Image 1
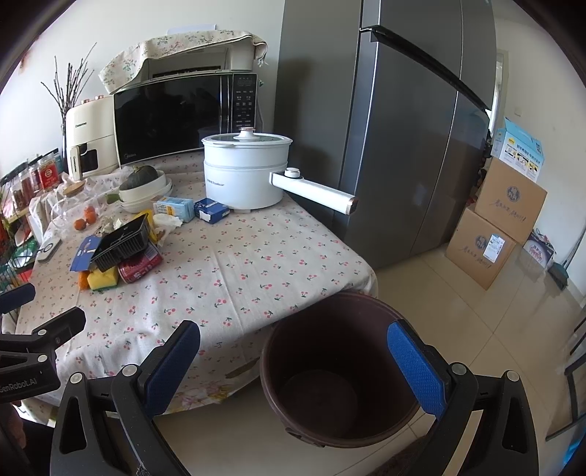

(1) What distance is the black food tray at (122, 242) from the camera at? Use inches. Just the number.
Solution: 11
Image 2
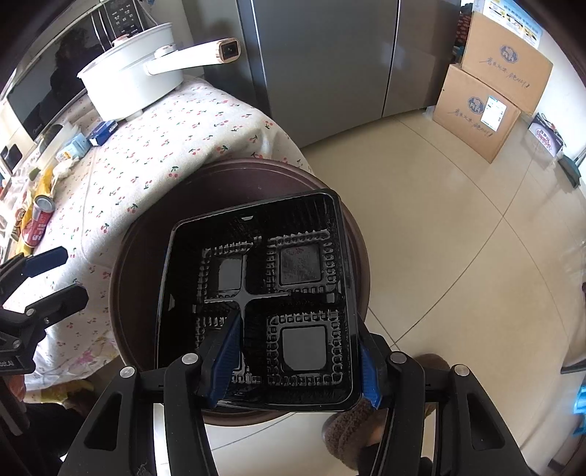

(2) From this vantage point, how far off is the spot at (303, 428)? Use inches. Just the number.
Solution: 14
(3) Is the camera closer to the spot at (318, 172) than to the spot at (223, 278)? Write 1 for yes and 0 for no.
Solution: 0
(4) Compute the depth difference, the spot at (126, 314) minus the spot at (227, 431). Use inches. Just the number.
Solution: -7
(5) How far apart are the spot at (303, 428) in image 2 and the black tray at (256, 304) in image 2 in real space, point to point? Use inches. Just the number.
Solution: 15
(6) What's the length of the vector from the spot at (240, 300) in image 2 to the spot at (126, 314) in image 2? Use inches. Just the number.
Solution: 6
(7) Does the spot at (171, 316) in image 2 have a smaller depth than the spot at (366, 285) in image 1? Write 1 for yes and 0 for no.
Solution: 1
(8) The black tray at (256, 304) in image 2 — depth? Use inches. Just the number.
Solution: 5
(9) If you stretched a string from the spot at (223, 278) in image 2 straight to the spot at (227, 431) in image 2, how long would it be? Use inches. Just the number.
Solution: 16
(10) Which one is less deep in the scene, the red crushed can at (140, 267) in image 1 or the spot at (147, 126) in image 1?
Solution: red crushed can at (140, 267) in image 1
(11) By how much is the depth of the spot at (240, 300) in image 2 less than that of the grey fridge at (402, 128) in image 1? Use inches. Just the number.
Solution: 14
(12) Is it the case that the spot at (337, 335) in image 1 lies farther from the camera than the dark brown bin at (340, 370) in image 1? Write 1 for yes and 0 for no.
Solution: 0
